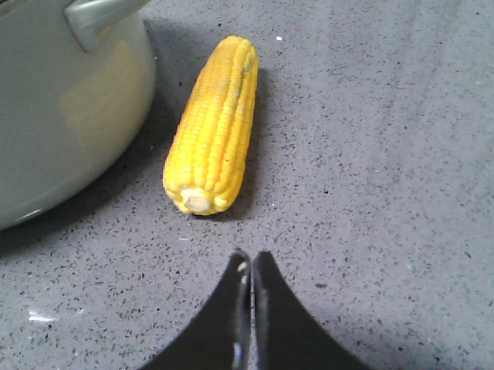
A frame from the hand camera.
three-part fingertip move to the corn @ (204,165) (centimetres): left: 2.5, up: 0.1, forward: 10.7
